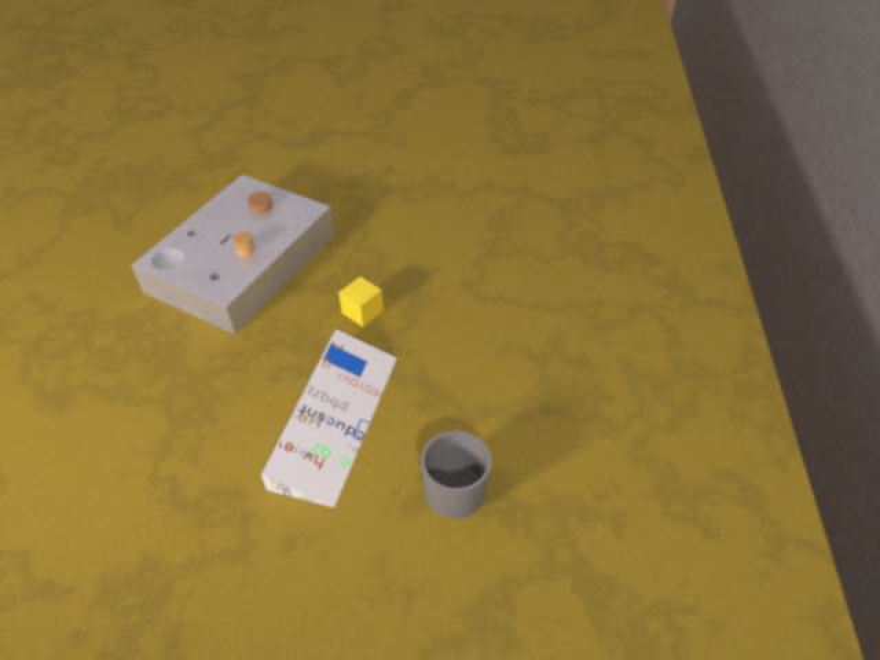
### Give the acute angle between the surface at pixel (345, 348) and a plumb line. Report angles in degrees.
68

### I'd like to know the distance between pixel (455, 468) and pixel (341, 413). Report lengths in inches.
4.1

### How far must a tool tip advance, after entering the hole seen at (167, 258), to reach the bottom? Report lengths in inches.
0.3

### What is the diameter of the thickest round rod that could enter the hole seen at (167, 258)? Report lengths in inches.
1.1

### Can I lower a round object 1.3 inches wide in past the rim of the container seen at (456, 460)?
yep

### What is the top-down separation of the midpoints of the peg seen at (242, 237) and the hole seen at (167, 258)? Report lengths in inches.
2.8

